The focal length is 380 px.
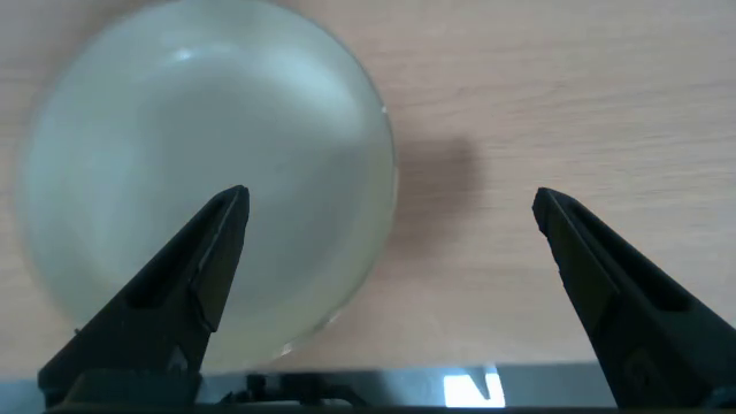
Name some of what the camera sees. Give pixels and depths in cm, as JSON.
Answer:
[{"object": "dish", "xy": [197, 173], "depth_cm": 18.2}]

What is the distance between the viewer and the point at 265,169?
0.183m

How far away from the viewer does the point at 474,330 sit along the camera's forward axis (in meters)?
0.170

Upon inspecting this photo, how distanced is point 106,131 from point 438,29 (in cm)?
16.5

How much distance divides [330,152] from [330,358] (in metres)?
0.096

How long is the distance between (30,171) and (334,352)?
15.0 centimetres

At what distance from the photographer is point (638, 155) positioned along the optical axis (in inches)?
6.86

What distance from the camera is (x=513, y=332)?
16.8 centimetres

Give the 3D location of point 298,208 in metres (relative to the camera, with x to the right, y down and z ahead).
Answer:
(-0.032, 0.002, 0.180)

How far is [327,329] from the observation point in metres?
0.174

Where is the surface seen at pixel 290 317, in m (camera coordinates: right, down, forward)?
(-0.032, 0.048, 0.162)

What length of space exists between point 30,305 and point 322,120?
0.171 meters

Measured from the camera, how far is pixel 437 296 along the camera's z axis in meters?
0.173

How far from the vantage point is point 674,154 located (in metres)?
0.173

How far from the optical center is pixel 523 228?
0.570ft
